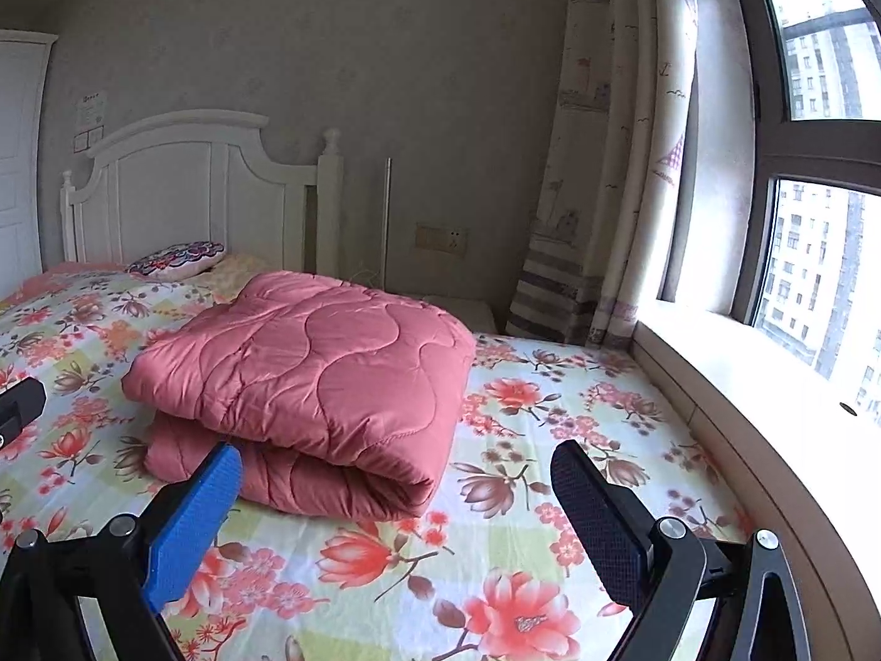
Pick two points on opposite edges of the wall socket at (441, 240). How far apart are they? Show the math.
True size ~ 17.9 cm
Opposite edges: (415, 237), (466, 243)
Size in pixels = sqrt((466 - 415)**2 + (243 - 237)**2) = 51 px
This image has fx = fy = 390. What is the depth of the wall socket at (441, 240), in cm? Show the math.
Depth = focal length * true size / size in pixels = 390 * 17.9 / 51 = 136.9 cm
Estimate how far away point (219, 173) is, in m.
1.280
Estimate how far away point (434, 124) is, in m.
1.151
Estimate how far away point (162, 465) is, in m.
0.272
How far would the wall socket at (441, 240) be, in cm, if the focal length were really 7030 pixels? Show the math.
Depth = focal length * true size / size in pixels = 7030 * 17.9 / 51 = 2467.4 cm
